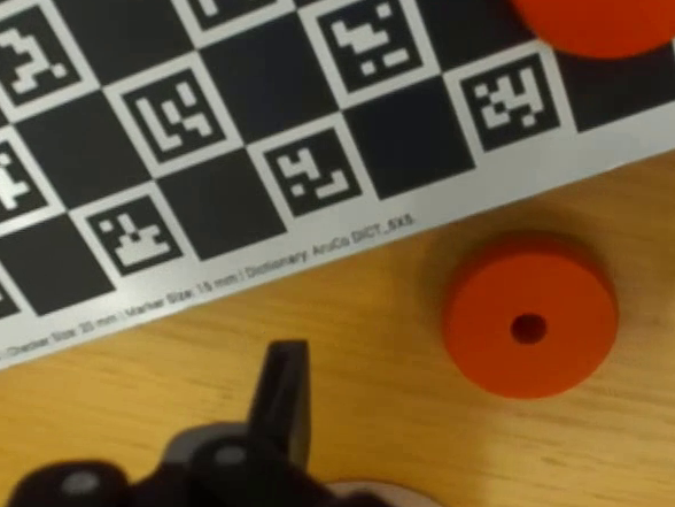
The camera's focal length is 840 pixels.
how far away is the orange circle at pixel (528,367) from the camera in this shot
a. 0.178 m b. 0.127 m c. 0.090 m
a.
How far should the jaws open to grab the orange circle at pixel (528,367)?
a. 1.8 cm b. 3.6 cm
b.
